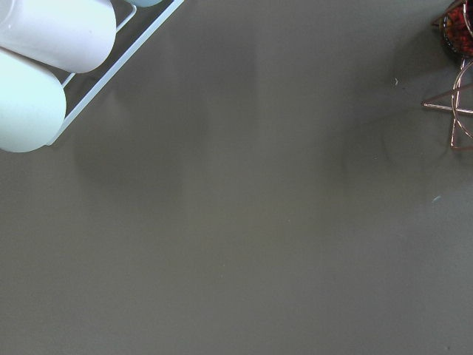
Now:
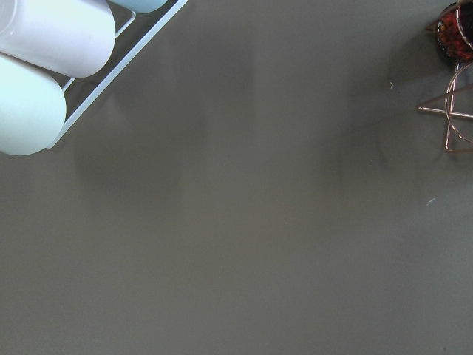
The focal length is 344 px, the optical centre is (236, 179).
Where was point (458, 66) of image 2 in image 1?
[464, 62]
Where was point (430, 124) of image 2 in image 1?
[435, 121]
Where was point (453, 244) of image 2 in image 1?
[458, 242]
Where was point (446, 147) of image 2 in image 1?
[451, 144]
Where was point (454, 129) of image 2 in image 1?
[460, 125]
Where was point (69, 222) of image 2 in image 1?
[69, 220]
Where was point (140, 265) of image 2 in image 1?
[141, 264]
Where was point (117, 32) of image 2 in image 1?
[117, 26]
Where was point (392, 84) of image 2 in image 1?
[396, 80]
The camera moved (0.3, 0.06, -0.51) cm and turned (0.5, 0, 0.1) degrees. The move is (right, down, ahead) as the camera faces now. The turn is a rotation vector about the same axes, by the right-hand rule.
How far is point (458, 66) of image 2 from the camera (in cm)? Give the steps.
Same point in image 1: (464, 62)
Lens distortion: small
With the camera's turn undone = (464, 62) rotated by (-0.5, 0, -0.1) degrees = (463, 65)
Shift in x = 463 - 458 = 5 px, too small to triangulate
Estimated depth ~ 38.5 cm
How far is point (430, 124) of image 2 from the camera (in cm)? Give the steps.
Same point in image 1: (435, 121)
Lens distortion: small
With the camera's turn undone = (435, 121) rotated by (-0.5, 0, -0.1) degrees = (435, 124)
Shift in x = 435 - 430 = 5 px, too small to triangulate
Estimated depth ~ 38.8 cm
